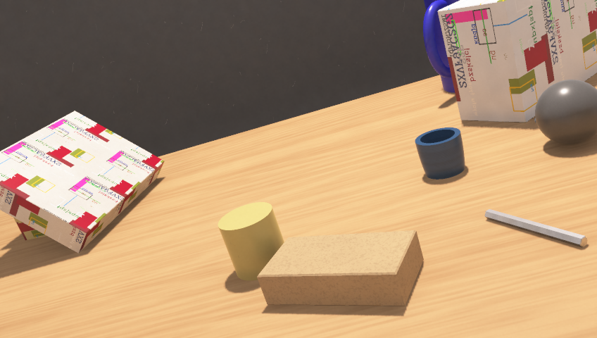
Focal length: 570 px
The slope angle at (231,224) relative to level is 0 deg.
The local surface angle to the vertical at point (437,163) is 4 deg.
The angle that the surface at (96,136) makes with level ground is 44 deg.
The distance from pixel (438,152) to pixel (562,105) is 8 cm.
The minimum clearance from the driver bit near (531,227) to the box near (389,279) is 5 cm.
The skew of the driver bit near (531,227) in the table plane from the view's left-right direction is 60 deg.
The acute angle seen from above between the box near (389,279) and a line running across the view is 25 deg.
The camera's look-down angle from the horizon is 19 deg.
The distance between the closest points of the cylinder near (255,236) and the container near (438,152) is 11 cm.
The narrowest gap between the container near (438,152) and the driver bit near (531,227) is 7 cm.
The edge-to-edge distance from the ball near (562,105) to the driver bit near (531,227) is 9 cm.
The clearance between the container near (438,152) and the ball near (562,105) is 5 cm.
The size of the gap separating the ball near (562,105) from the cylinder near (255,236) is 19 cm.
